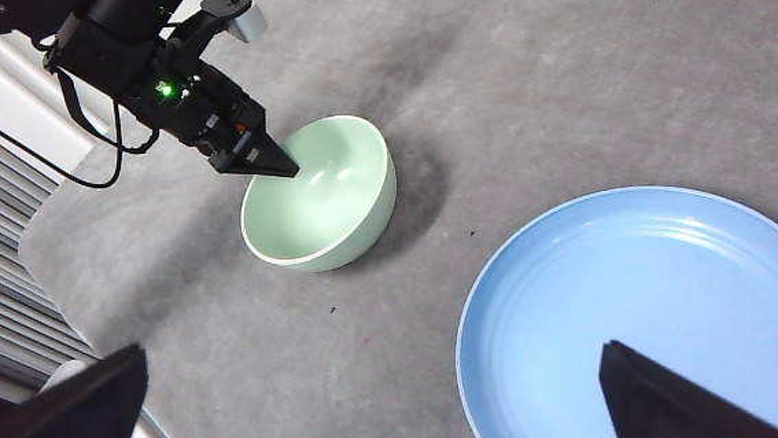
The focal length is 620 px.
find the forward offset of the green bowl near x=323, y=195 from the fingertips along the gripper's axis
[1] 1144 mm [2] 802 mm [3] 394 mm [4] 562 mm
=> [3]
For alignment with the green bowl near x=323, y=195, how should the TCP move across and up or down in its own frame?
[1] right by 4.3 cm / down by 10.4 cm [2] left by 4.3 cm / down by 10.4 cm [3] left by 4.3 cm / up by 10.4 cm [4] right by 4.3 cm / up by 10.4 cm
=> [2]
